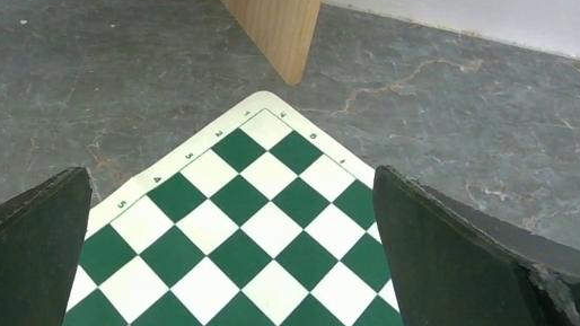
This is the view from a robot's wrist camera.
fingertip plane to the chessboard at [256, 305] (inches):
1.5
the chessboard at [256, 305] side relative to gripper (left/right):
right
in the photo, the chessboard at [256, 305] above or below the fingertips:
below
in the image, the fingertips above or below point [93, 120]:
below
